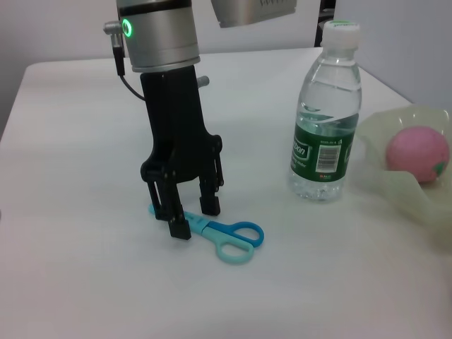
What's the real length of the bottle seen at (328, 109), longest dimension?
7.0 inches

